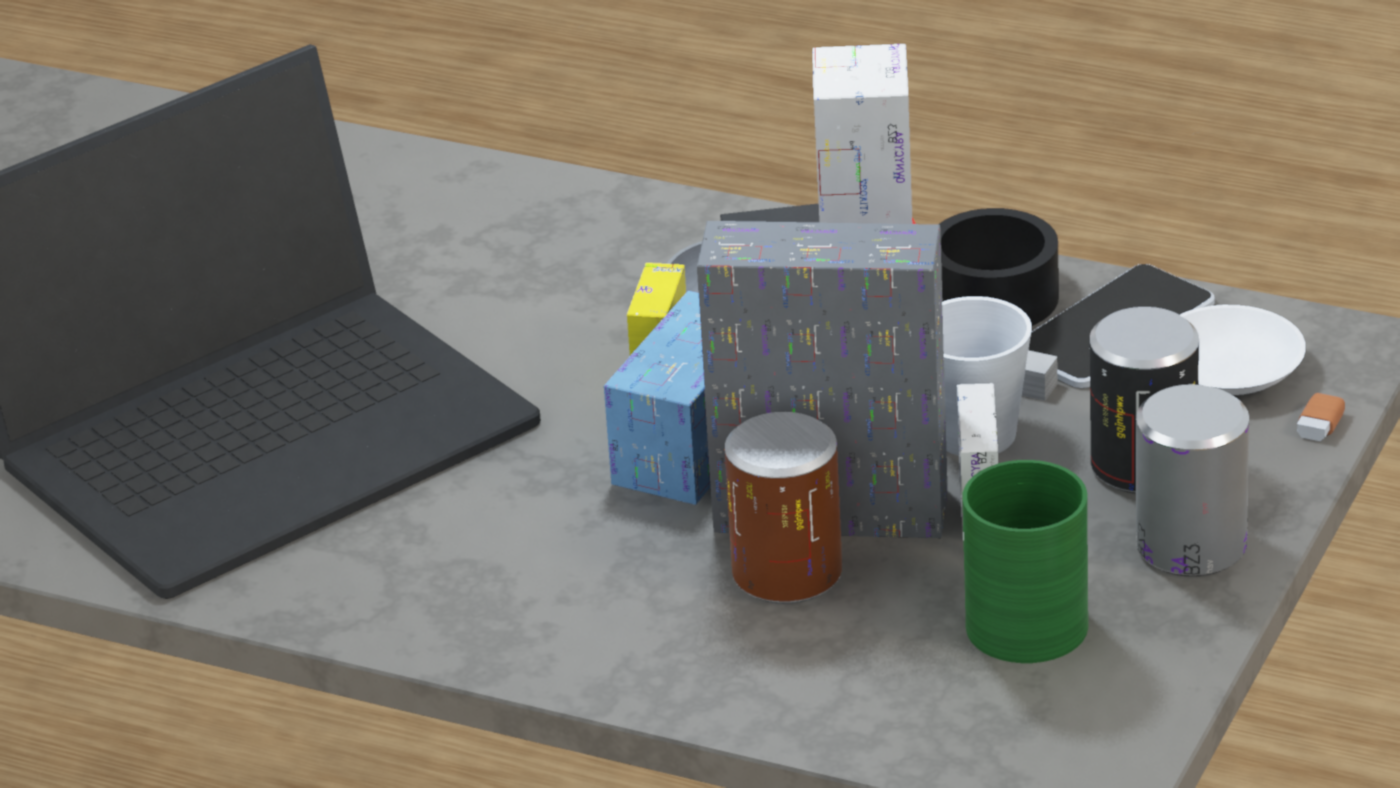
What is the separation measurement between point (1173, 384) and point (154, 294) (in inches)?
28.94

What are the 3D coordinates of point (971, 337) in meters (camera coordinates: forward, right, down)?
(3.210, 0.190, -0.039)

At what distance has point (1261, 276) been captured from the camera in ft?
16.676

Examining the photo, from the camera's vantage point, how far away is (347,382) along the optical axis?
10.800 ft

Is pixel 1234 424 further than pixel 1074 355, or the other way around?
pixel 1074 355

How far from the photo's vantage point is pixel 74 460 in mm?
3226

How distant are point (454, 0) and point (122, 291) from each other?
2.480 metres

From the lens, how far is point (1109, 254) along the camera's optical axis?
5.137 m

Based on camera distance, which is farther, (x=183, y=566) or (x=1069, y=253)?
(x=1069, y=253)

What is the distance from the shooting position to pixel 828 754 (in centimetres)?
292.6

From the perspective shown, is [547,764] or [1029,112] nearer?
[547,764]

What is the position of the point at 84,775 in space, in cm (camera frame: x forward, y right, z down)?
(445.2, -59.6, 37.0)

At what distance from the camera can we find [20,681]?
15.039ft

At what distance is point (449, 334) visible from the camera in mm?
3359

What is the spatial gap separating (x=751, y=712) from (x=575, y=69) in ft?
8.713

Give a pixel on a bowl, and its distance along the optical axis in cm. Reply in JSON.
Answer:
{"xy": [1244, 347], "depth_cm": 328.2}

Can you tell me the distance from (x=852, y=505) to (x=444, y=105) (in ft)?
8.057

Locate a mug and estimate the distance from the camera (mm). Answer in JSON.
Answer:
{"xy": [1025, 561], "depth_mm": 2949}

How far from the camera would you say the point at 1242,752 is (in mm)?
4387
